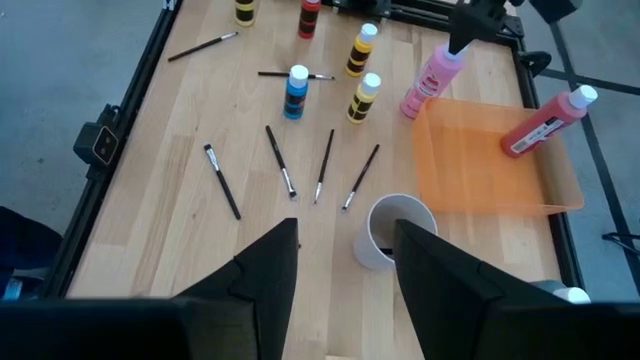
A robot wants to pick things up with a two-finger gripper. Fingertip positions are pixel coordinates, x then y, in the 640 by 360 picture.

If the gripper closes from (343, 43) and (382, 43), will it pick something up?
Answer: Yes

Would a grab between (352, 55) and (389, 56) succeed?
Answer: No

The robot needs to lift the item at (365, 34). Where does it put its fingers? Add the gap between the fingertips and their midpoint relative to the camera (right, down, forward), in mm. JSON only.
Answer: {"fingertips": [[350, 38], [377, 49]], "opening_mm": 51, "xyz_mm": [79, -234, 566]}

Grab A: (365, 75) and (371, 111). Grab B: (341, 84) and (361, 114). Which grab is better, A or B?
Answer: A

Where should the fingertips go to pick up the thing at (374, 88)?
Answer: [[351, 86], [380, 99]]

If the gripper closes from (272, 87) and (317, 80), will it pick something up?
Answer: Yes

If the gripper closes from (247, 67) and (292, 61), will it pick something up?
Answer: No

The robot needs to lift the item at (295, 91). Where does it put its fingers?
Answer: [[279, 84], [313, 90]]

